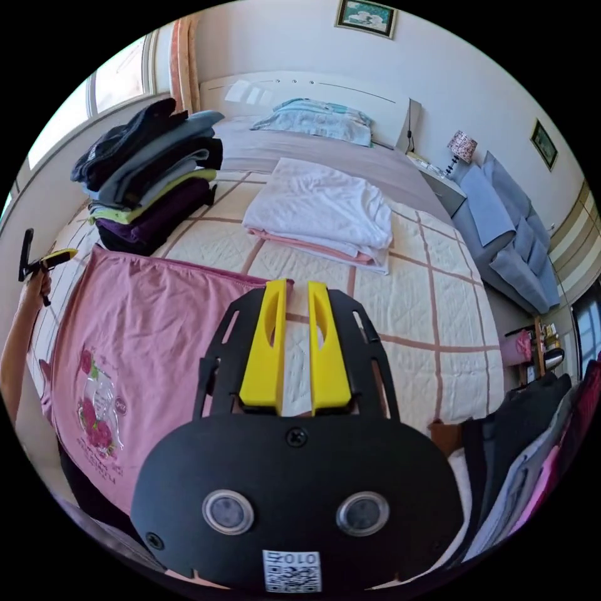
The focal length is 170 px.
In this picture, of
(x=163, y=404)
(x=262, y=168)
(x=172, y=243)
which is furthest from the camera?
(x=262, y=168)

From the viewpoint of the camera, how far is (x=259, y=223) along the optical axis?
0.887 ft

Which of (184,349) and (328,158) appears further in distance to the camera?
(328,158)

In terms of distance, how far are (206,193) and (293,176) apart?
20.8cm

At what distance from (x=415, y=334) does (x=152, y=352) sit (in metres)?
0.418

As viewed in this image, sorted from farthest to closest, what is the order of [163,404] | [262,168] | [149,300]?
[262,168] → [149,300] → [163,404]

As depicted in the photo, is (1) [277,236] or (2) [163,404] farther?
(1) [277,236]

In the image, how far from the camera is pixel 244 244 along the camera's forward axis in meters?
0.301

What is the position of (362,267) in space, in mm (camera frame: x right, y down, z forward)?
(109, -72, 298)

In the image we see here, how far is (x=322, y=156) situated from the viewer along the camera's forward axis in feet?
1.809

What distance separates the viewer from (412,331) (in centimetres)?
26.0

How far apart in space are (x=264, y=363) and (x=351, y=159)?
848 mm

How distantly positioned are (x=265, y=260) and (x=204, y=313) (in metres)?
0.132

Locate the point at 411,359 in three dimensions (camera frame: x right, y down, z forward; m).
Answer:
(0.176, 0.082, 0.240)

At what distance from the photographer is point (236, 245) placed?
29.9 centimetres

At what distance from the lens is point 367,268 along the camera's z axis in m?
0.298

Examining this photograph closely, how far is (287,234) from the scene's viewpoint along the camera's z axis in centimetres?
28.1

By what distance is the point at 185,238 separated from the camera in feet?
0.975

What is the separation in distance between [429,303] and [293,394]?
0.298 meters

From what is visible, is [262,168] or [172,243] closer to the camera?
[172,243]

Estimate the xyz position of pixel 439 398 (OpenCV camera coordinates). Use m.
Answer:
(0.231, 0.152, 0.213)

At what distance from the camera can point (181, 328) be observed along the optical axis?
22.1 cm

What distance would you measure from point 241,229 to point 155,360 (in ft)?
0.910
